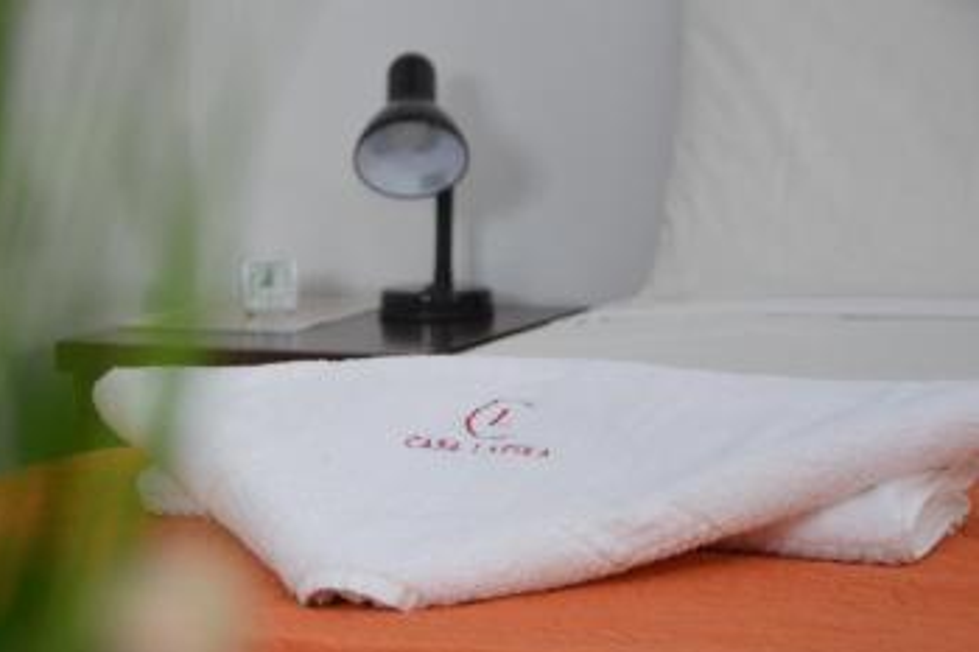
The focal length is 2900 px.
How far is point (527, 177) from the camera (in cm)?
368.2
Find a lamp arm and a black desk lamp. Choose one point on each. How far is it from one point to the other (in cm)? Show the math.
Lamp arm: at (443, 242), depth ~ 356.2 cm
Black desk lamp: at (420, 174), depth ~ 351.4 cm
Gap across the image ~ 8.3 cm
Depth gap = 356.2 - 351.4 = 4.8 cm
Total distance = sqrt(gap across the image**2 + depth gap**2) = sqrt(8.3**2 + 4.8**2) = 9.6 cm
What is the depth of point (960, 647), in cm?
217.1
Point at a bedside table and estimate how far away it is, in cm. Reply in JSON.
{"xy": [286, 345], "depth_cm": 331.0}
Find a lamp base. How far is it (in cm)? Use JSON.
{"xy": [434, 306], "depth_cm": 352.9}
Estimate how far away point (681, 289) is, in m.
3.291
